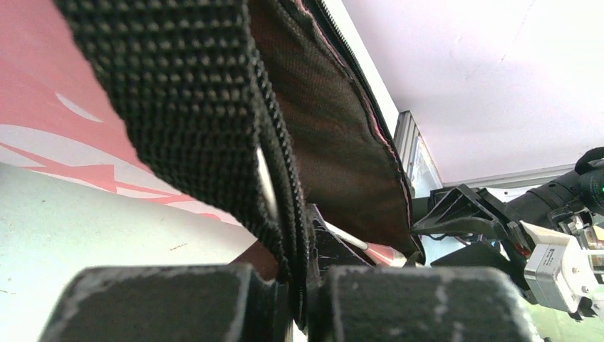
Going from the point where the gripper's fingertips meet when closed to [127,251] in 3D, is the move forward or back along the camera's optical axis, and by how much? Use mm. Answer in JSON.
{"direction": "forward", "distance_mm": 78}

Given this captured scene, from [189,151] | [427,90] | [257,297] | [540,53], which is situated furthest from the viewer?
[427,90]

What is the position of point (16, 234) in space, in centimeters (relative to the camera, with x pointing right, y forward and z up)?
(-17.3, 18.2, -3.7)

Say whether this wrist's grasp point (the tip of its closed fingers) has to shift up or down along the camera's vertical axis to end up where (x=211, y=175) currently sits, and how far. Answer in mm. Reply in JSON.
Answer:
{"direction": "up", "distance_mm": 17}

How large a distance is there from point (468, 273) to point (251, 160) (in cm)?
4.5

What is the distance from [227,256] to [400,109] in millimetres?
661

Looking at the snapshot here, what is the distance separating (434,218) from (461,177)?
644 millimetres

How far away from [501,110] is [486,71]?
11.4 centimetres

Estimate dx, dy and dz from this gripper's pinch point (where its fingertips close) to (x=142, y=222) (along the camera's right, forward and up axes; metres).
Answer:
(-0.125, 0.090, -0.022)

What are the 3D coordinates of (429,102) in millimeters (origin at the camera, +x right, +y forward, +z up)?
(318, 772, 177)

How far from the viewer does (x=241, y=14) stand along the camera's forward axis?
52 millimetres

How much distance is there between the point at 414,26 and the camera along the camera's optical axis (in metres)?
0.66

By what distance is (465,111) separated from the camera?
29.89 inches

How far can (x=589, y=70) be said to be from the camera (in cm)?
61.7

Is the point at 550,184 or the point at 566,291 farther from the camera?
the point at 550,184

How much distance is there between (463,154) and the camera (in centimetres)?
85.5

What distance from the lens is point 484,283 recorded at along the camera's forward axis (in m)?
0.03

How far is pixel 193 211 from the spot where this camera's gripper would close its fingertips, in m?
0.16

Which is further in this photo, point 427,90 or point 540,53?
point 427,90

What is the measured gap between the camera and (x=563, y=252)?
25.3cm

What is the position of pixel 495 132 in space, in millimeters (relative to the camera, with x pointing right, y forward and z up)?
(490, 776, 101)

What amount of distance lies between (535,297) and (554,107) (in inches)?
24.32

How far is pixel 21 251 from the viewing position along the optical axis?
0.18m

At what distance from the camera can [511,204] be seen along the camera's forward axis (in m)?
0.34

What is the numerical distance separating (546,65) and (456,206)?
1.664 ft

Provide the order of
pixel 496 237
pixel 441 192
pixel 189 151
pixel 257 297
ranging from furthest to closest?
pixel 441 192 > pixel 496 237 > pixel 189 151 > pixel 257 297

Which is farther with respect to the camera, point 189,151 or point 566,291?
point 566,291
